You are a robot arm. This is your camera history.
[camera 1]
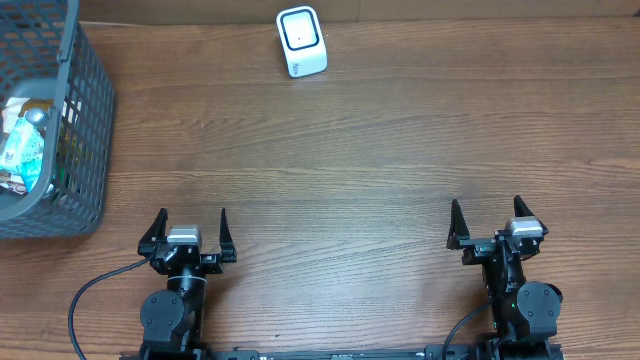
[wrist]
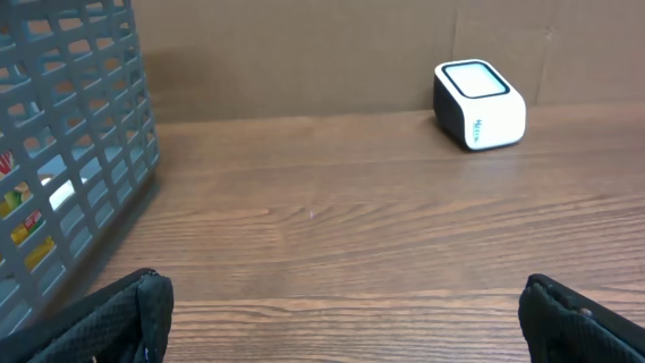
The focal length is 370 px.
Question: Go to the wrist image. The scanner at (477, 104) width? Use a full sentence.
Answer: The width of the scanner at (477, 104) is 118 mm.

